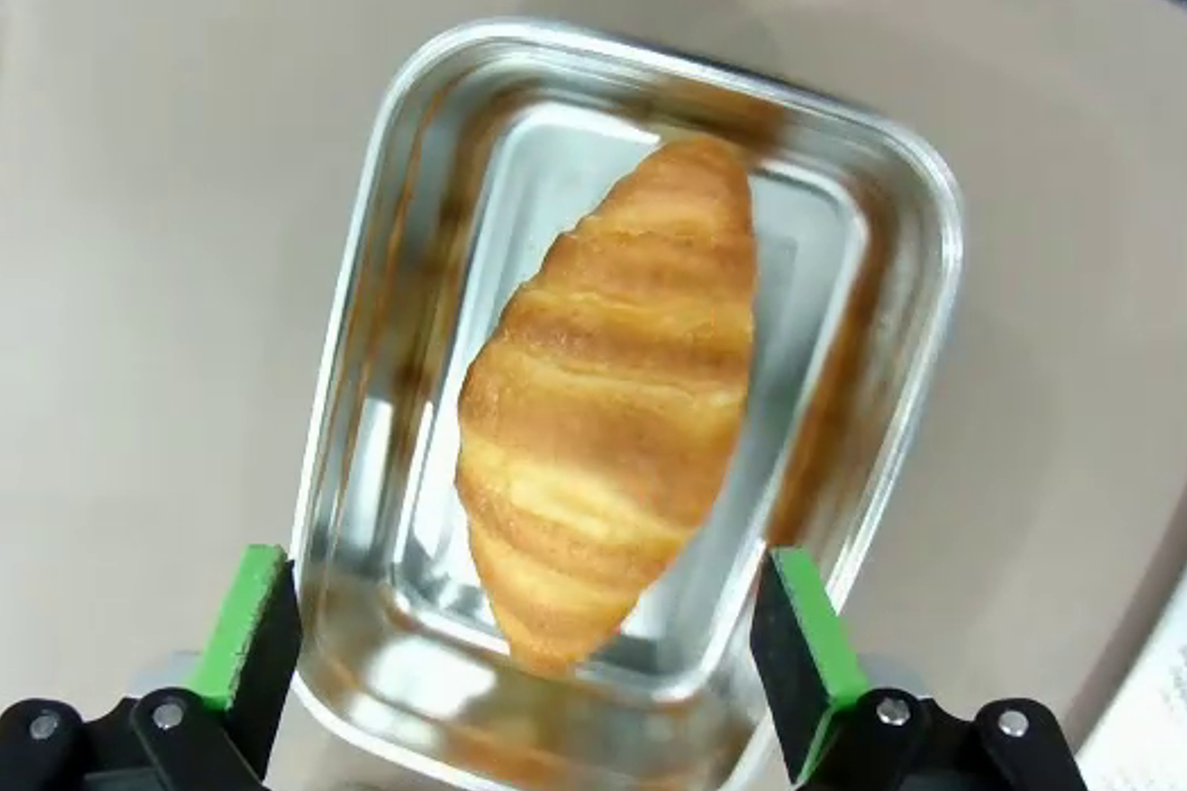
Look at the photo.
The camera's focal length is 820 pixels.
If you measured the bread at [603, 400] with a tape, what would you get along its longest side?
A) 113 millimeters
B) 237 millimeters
A
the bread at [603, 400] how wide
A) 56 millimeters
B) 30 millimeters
A
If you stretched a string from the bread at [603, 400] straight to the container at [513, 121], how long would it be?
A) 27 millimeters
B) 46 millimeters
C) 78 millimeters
C
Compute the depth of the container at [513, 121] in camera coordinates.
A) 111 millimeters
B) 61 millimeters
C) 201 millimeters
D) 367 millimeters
C
